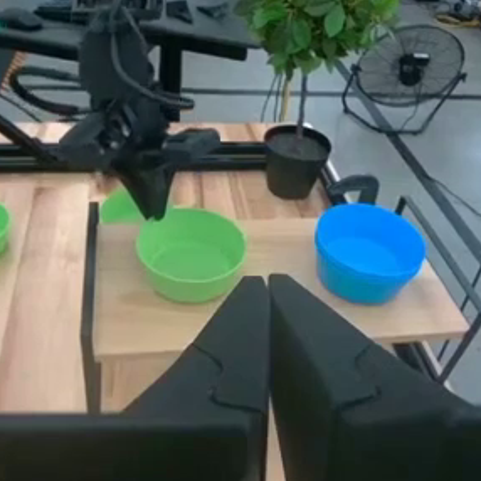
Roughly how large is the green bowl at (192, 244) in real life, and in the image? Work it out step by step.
Real span ≈ 11.3 cm
Edges: (138, 255), (244, 255)
Span in the image = 244 − 138 = 106 px
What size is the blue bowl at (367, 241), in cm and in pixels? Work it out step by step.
Real span ≈ 11.3 cm
Edges: (318, 253), (424, 253)
Span in the image = 424 − 318 = 106 px
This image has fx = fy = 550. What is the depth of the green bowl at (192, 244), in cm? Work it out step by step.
Distance = focal length × real span ÷ span in the image = 550 × 11.3 ÷ 106 = 58.6 cm
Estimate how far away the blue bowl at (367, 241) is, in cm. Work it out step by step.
Distance = focal length × real span ÷ span in the image = 550 × 11.3 ÷ 106 = 58.6 cm
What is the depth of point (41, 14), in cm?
137.1
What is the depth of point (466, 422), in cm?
4.0
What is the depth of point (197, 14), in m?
1.29
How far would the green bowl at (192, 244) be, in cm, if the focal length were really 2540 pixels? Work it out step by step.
Distance = focal length × real span ÷ span in the image = 2540 × 11.3 ÷ 106 = 270.8 cm
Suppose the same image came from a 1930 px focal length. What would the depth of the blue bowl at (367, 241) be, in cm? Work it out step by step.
Distance = focal length × real span ÷ span in the image = 1930 × 11.3 ÷ 106 = 205.7 cm
